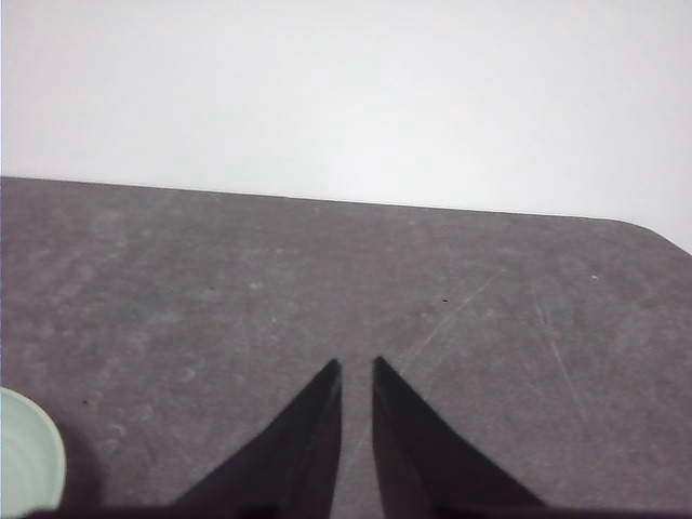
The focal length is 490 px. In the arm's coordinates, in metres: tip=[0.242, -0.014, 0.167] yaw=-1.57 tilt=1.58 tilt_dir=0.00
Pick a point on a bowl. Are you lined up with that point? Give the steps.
Bowl: pixel (32, 449)
Where the gripper would land if lowered straight down: below the image
Offset right in the image ≈ -0.170 m
Offset up in the image ≈ 0.105 m
Image right, in the arm's axes = (cos(yaw), sin(yaw)) = (cos(-1.57), sin(-1.57)) = (0.001, -1.000)
Image up, in the arm's axes = (-sin(yaw), cos(yaw)) = (1.000, 0.001)
Move = offset right · image right + offset up · image up = -0.170 · (0.001, -1.000) + 0.105 · (1.000, 0.001) = (0.105, 0.170) m
Target = tip + move = (0.242, -0.014) + (0.105, 0.170) = (0.347, 0.156) m
Distance to move = √(0.105² + 0.170²) = 0.200 m
Lined up (within 0.02 m)? 0.200 ≥ 0.02, so no
